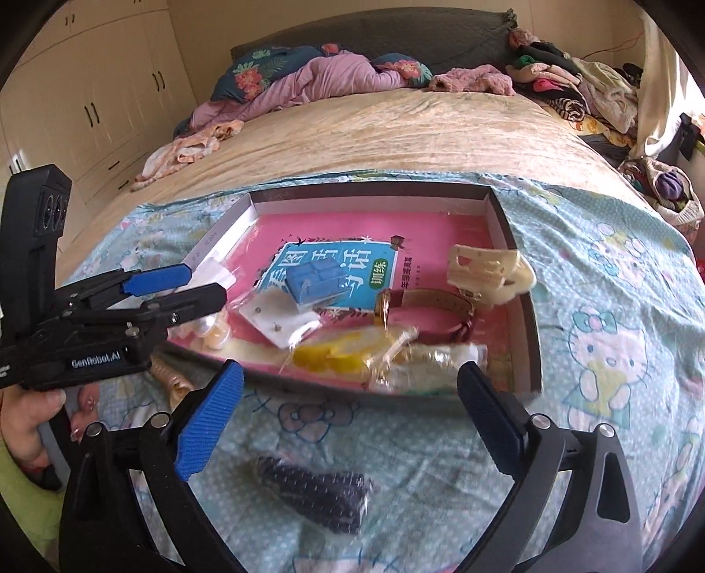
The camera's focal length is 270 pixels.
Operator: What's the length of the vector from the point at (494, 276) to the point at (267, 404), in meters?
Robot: 0.17 m.
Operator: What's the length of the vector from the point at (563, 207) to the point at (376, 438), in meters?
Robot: 0.34 m.
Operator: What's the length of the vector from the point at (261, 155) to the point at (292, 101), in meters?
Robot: 0.91 m.
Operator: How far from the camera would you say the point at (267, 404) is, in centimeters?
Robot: 16 cm.
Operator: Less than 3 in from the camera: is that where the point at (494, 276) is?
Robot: Nope.
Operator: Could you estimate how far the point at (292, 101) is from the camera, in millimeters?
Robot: 1151 mm.
